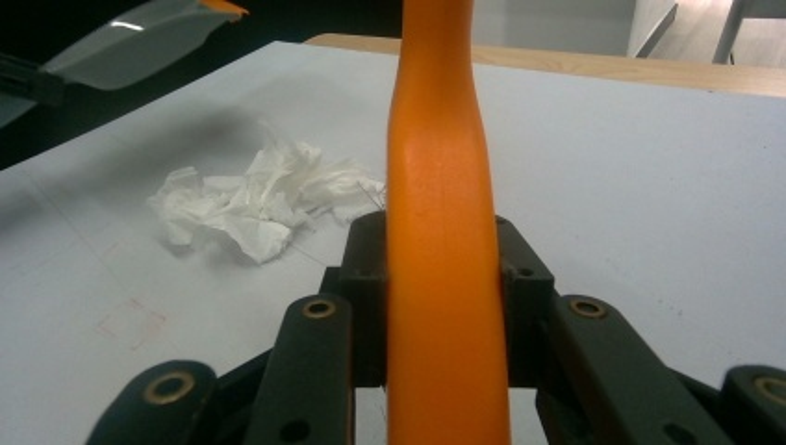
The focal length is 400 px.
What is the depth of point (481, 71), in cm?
43.7
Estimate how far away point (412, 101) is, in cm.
9.1
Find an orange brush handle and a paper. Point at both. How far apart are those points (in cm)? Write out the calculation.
Orange brush handle: pixel (445, 330), depth ≈ 7.3 cm
Paper: pixel (258, 204), depth ≈ 28.6 cm
Difference in the image plane ≈ 10.9 cm
Depth difference = 28.6 − 7.3 = 21.3 cm
Total distance = √(difference in the image plane² + depth difference²) = √(10.9² + 21.3²) = 23.9 cm
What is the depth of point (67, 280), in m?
0.295
